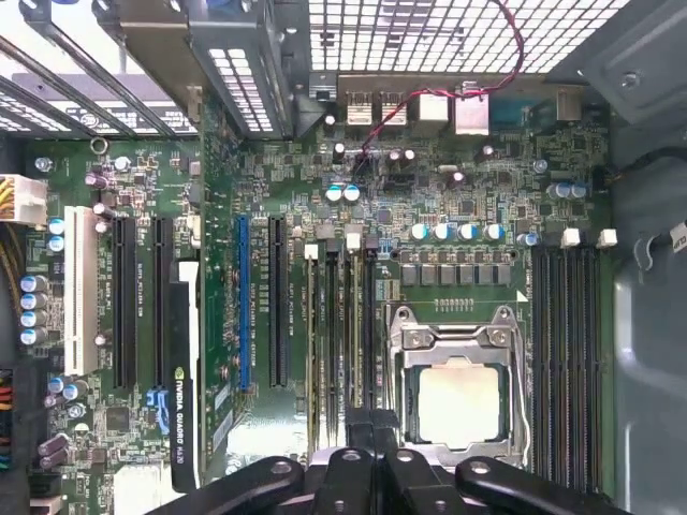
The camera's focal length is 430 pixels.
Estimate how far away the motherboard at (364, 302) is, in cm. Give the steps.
Real span ~ 31.0 cm
Endpoints: (40, 309), (609, 297)
Span in the image = sqrt((609 - 40)**2 + (309 - 297)**2) = 569 px
Distance = focal length * real span / span in the image = 430 * 31.0 / 569 = 23.4 cm
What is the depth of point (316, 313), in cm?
22.9
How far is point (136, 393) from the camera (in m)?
0.23
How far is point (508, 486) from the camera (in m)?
0.10
